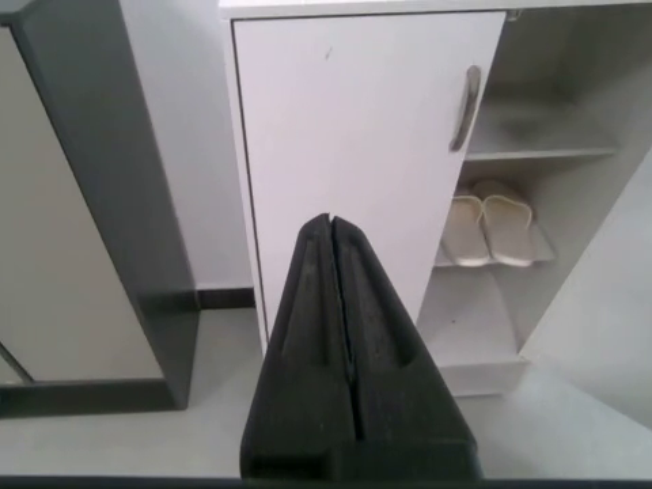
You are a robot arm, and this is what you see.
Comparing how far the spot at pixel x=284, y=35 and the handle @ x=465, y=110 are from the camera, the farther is the handle @ x=465, y=110.
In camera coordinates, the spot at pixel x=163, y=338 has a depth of 785 mm.
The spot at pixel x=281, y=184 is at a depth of 525 mm.
